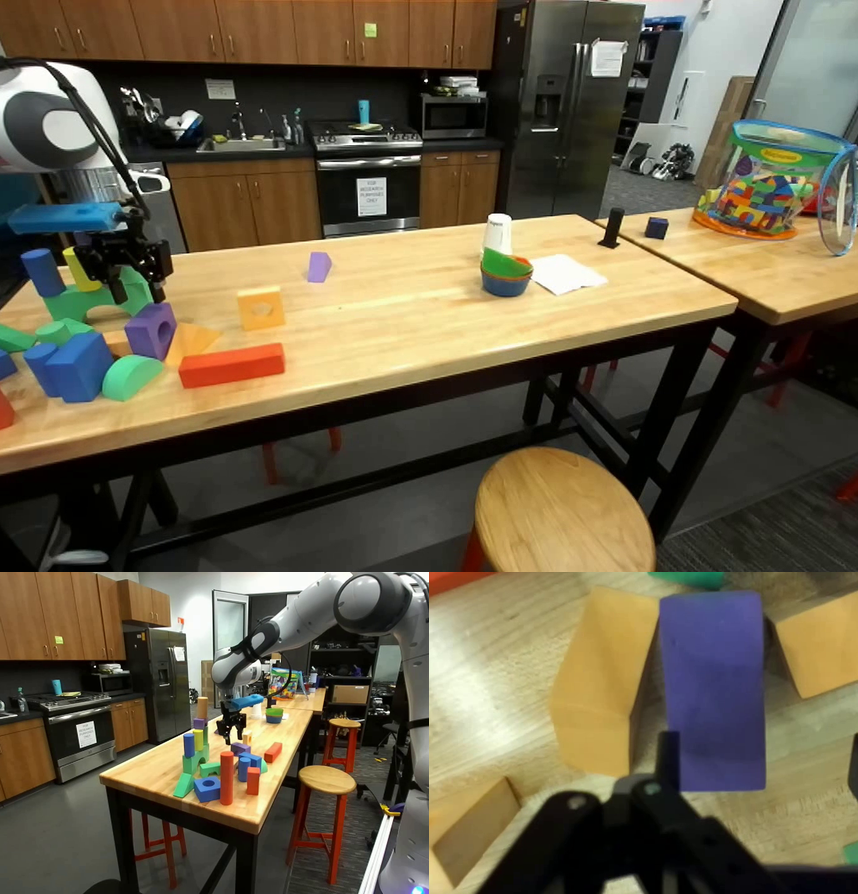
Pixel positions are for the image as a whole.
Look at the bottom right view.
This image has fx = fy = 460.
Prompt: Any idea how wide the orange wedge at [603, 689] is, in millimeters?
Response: 39 millimeters.

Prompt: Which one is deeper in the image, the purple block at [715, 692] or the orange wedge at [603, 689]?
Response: The orange wedge.

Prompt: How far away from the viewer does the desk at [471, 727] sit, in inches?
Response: 10.6 inches.

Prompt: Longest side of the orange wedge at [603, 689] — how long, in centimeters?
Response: 9.9 centimeters.

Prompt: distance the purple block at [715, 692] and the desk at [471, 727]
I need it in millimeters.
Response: 161 millimeters.

